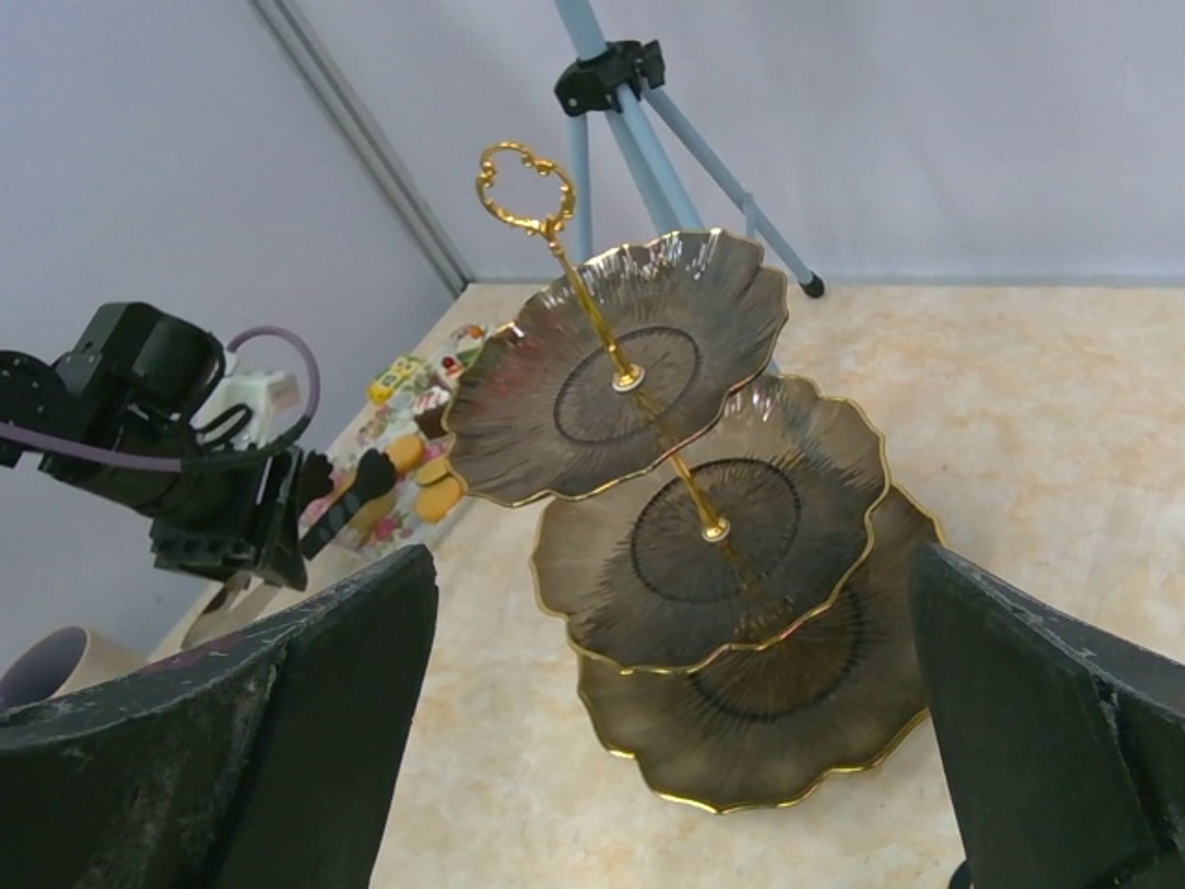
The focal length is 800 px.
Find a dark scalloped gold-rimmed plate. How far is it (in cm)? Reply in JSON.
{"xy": [558, 436], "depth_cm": 36.3}
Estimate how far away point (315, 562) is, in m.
0.758
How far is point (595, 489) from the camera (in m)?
0.314
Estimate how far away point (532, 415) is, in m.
0.376
